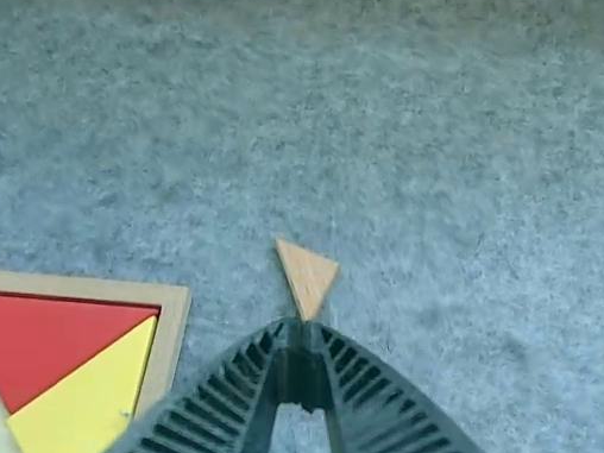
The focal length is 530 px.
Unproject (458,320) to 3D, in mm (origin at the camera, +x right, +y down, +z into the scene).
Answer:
(70, 42, 236)

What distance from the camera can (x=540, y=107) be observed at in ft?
0.962

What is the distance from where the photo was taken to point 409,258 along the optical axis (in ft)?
0.826

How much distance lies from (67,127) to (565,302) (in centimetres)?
26.7

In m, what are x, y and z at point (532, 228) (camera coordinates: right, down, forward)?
(0.113, 0.001, 0.257)

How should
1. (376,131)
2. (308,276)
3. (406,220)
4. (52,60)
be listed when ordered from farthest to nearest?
(52,60)
(376,131)
(406,220)
(308,276)

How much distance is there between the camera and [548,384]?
221 mm

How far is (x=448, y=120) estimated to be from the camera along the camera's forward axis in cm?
29.1

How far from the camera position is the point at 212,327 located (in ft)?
0.789

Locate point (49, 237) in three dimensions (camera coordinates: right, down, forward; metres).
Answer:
(-0.120, 0.005, 0.265)

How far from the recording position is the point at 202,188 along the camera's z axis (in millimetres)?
275

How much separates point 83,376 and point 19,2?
250 millimetres

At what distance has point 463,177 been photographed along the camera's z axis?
10.73 inches

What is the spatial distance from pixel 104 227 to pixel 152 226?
0.023 meters

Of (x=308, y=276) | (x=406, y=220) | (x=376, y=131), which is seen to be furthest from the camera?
(x=376, y=131)

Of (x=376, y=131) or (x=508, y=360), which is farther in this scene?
(x=376, y=131)

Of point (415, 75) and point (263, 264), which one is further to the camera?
point (415, 75)

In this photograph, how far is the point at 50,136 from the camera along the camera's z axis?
294 millimetres

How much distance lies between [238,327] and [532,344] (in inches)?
5.10

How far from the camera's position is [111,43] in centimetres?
32.7

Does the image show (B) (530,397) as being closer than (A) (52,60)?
Yes

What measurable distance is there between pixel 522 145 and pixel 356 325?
0.445 ft

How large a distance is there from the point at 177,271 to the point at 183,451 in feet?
0.571
